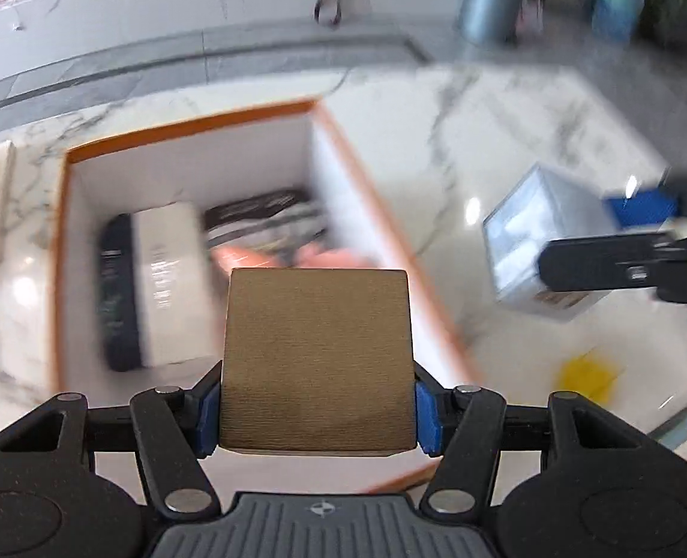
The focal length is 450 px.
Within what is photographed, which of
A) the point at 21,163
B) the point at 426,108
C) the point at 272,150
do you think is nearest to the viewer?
the point at 272,150

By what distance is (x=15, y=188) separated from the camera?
42.6cm

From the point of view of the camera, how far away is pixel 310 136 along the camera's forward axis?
0.376 metres

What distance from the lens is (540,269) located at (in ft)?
0.540

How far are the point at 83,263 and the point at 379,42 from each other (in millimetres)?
1524

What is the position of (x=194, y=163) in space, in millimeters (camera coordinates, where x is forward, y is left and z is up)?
(365, 129, 100)

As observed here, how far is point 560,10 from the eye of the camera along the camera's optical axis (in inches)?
81.95

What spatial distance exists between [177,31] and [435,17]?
109.5cm

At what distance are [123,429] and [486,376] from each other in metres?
0.322

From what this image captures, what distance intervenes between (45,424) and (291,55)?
1.546 meters

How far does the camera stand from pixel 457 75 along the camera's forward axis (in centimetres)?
63.7

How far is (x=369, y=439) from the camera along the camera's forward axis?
11.6 centimetres

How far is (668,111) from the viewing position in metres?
1.616

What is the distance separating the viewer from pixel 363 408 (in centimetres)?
11.9

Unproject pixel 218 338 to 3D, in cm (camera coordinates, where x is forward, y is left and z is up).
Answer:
(31.9, 9.1, -4.4)

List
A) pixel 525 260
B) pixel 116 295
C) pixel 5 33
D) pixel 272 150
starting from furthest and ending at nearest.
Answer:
pixel 5 33 → pixel 272 150 → pixel 116 295 → pixel 525 260

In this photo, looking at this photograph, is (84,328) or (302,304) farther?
(84,328)

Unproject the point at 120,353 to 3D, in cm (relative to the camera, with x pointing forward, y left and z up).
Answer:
(30.0, 16.3, -5.6)

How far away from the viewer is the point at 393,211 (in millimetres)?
452

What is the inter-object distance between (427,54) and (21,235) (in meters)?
1.518

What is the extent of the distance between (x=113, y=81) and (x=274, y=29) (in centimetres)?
63.9

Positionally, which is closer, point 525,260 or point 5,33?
point 525,260

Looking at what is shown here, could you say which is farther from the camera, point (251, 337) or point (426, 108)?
point (426, 108)
